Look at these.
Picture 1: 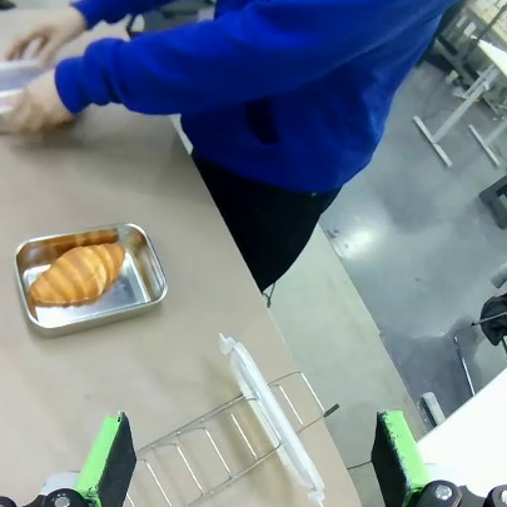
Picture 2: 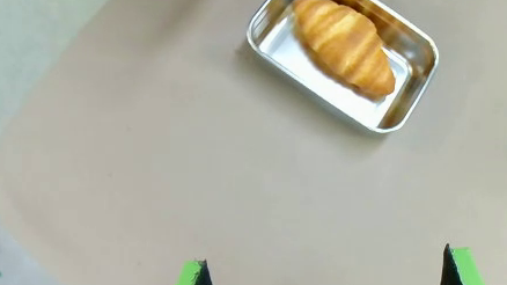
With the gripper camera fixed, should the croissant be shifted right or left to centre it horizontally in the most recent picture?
left
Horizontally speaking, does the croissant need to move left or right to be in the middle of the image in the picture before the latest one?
right
